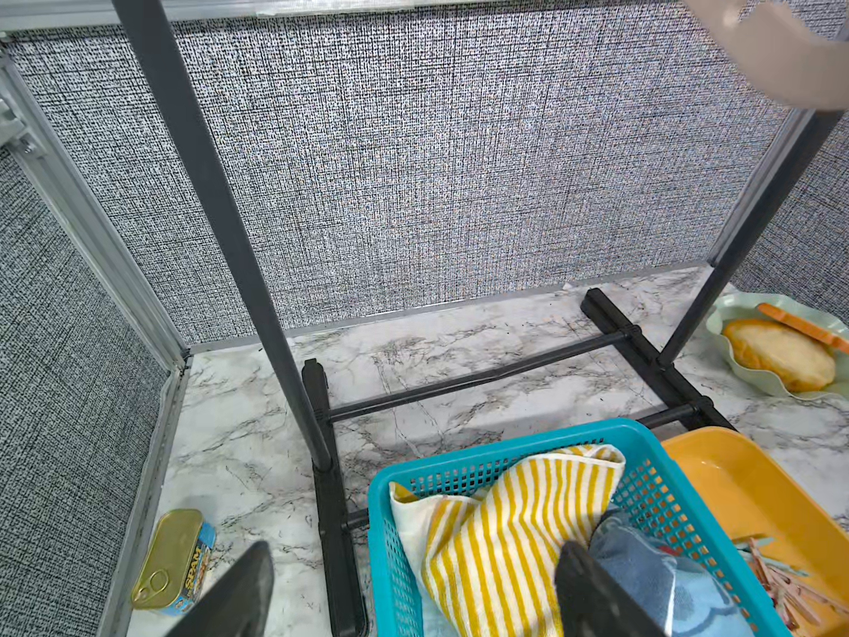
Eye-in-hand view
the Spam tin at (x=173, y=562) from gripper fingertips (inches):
17.6
